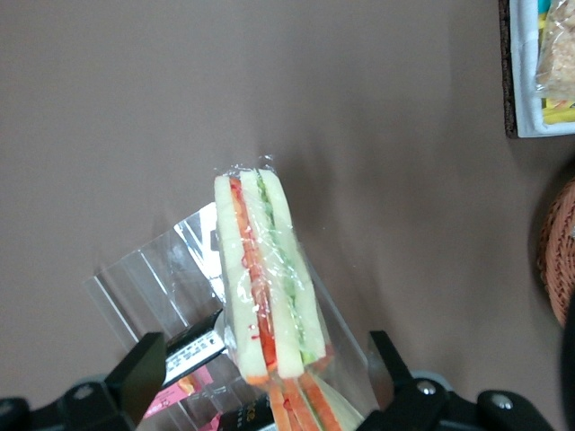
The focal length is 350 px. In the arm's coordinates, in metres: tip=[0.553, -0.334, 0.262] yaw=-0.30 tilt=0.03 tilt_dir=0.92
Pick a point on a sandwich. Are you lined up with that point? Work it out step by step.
Sandwich: at (262, 278)
Going straight down, the gripper lands at: (273, 309)
Error right in the image ≈ -0.006 m
Error up in the image ≈ 0.013 m
Image right, in the arm's axes = (cos(yaw), sin(yaw)) = (cos(-0.30), sin(-0.30)) = (0.955, -0.296)
Image up, in the arm's axes = (-sin(yaw), cos(yaw)) = (0.296, 0.955)
Move = error right × image right + error up × image up = -0.006 × (0.955, -0.296) + 0.013 × (0.296, 0.955) = (-0.002, 0.014) m
New position = tip + move = (0.553, -0.334) + (-0.002, 0.014) = (0.551, -0.320) m
Distance to move = √((-0.002)² + 0.014²) = 0.014 m
Lined up (within 0.02 m)? 0.014 < 0.02, so yes
